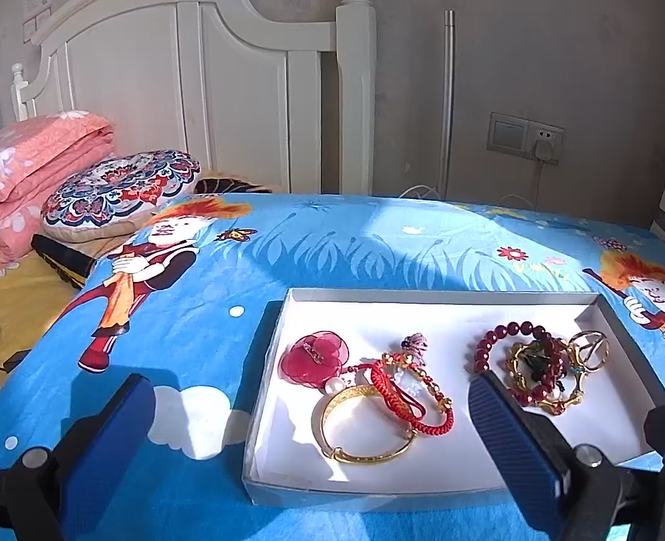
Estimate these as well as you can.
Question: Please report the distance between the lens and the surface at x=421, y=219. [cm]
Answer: 48.6

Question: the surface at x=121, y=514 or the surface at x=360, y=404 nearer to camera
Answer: surface at x=121, y=514

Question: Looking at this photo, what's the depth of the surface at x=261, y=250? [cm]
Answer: 41.9

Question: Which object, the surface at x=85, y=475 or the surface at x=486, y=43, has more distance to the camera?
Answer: surface at x=486, y=43

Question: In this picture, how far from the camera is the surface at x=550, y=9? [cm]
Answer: 57.0

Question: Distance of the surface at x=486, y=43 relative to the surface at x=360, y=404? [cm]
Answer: 77.7

